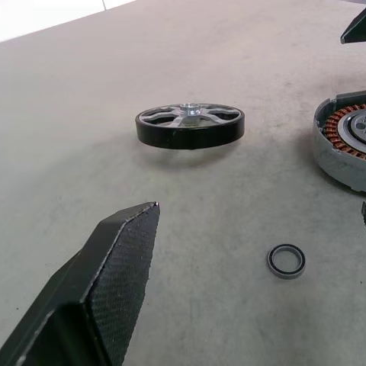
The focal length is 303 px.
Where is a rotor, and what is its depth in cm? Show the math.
Pixel: (190, 126)
Endpoints: (136, 126), (244, 126)
Apparent size = 244 - 136 = 108 px
Real size: about 7.7 cm
Distance = focal length * real size / apparent size = 303 * 7.7 / 108 = 21.6 cm
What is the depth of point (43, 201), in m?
0.212
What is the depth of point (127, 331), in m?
0.073
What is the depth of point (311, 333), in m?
0.133
